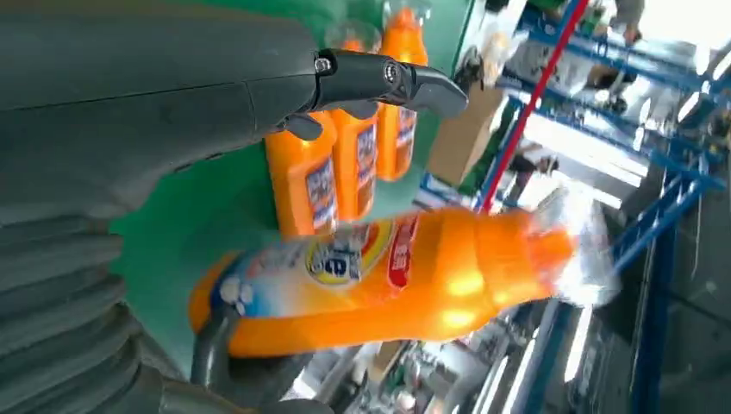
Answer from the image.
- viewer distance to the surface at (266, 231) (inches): 18.4
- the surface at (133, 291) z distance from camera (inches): 12.6
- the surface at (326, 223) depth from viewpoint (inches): 18.0
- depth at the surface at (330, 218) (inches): 18.2
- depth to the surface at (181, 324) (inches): 16.0
